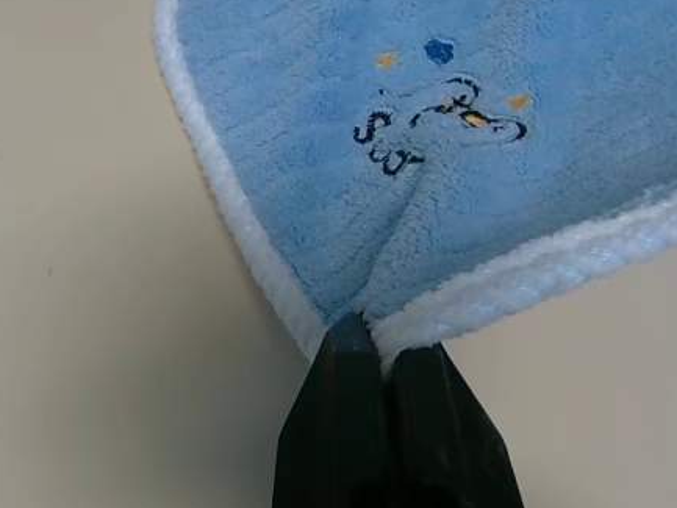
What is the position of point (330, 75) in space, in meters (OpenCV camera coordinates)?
(-0.002, -0.050, 0.174)

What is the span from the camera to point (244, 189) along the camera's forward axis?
162 millimetres

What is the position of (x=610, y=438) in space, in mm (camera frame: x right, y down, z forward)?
(79, 54, 180)

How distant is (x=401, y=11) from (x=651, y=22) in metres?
0.071

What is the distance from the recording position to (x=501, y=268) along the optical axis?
0.118 meters

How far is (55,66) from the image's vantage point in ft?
0.696

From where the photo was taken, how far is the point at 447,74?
173mm

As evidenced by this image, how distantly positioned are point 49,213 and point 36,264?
17 mm

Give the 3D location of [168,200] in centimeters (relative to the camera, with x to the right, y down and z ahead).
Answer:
(-5.5, -1.7, 19.8)

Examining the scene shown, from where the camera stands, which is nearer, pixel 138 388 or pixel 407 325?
pixel 407 325

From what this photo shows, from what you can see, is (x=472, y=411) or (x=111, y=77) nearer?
(x=472, y=411)

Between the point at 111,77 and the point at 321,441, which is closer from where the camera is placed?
the point at 321,441

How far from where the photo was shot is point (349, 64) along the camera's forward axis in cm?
17.6

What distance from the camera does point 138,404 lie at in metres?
0.179

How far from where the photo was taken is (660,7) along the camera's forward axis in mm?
182

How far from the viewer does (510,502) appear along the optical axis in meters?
0.074

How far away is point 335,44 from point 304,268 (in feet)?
0.231

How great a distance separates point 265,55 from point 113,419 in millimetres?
115

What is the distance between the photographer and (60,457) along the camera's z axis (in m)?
0.173

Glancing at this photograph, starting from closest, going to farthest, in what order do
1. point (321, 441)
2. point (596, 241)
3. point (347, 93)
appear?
point (321, 441) < point (596, 241) < point (347, 93)

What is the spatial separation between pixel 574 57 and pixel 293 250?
0.316ft

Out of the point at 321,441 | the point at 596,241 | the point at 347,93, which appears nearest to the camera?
the point at 321,441

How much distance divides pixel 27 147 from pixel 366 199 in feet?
0.399
